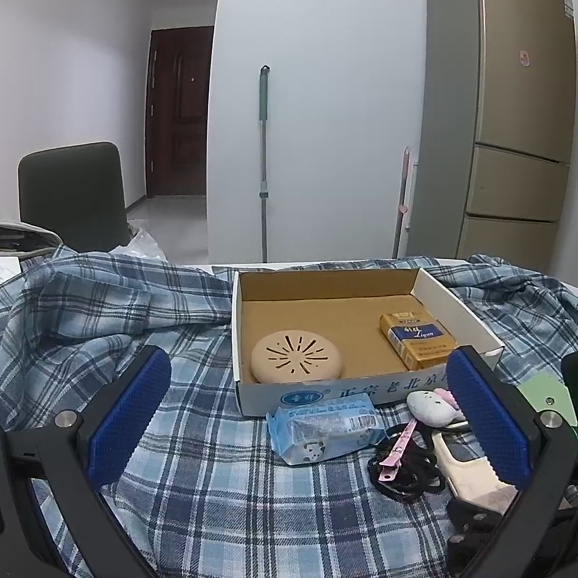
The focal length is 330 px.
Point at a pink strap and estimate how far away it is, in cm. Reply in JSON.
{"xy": [392, 461], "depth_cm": 17.3}
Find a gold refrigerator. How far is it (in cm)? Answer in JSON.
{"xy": [497, 126], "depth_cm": 94.3}
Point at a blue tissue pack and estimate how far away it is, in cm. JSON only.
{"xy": [329, 429], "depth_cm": 19.8}
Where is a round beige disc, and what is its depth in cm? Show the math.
Pixel: (284, 356)
Edges: (250, 357), (340, 354)
Apparent size = √((340 - 250)² + (357 - 354)²) = 90 px
Physical size ≈ 8.0 cm
Depth = focal length × physical size / apparent size = 330 × 8.0 / 90 = 29.3 cm
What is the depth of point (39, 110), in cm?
147.5
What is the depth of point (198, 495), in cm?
16.1
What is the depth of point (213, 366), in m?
0.286
